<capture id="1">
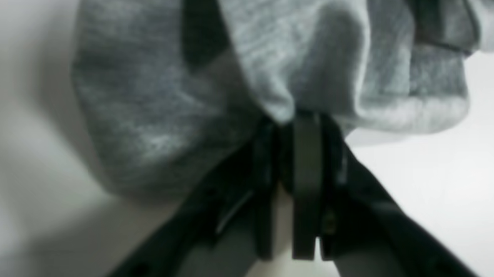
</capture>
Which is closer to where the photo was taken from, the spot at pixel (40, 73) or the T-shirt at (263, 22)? The T-shirt at (263, 22)
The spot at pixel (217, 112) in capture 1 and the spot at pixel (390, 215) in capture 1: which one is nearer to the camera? The spot at pixel (390, 215) in capture 1
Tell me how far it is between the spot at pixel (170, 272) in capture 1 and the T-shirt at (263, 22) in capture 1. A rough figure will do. 74 mm
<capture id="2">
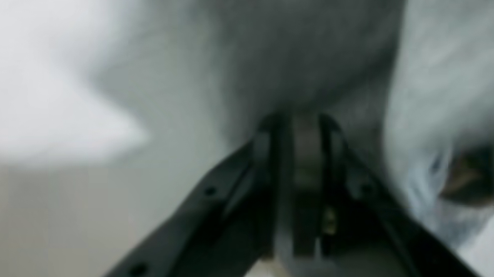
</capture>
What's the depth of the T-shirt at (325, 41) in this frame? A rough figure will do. 122 mm
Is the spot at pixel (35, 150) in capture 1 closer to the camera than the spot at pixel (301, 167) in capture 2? No
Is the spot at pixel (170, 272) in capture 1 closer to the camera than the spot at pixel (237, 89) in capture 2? Yes
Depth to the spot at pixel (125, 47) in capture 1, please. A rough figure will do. 119 mm
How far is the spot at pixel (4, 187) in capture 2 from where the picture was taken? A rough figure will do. 106 mm
